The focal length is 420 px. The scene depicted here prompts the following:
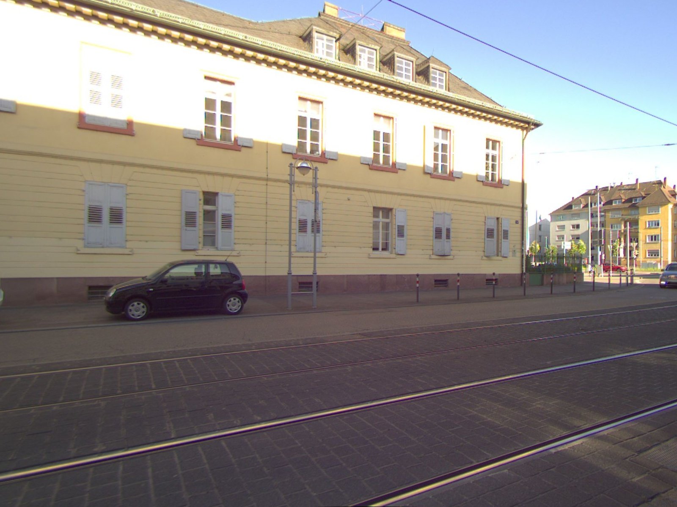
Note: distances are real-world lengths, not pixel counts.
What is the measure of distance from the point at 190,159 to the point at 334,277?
701 centimetres

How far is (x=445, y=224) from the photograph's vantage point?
20.3 metres

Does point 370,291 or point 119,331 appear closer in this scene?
point 119,331

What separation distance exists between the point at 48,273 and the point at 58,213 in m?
1.78

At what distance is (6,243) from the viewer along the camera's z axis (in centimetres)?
1291

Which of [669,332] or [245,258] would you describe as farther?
[245,258]

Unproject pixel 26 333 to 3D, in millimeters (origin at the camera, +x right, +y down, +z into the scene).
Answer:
(-6377, 1574, 9051)

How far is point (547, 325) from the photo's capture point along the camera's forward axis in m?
8.72

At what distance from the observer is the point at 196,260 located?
15.3 metres

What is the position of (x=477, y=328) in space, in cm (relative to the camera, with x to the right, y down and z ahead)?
(287, 148, 836)

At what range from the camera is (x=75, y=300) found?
13620mm

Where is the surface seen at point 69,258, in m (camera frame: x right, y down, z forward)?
(-8.31, 0.15, 13.59)

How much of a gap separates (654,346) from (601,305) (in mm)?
6628

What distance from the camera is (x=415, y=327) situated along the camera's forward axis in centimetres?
858

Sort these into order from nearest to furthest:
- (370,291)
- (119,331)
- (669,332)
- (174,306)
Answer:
(669,332) < (119,331) < (174,306) < (370,291)

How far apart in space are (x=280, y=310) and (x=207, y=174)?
6.23 m

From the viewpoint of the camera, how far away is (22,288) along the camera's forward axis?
13048 millimetres

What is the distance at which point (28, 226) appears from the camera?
13.2m

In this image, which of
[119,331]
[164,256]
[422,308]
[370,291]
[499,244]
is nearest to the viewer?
[119,331]

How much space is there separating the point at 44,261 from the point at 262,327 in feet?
27.2

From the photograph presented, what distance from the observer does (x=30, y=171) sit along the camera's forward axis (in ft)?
43.2

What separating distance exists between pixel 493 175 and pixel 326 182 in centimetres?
1025
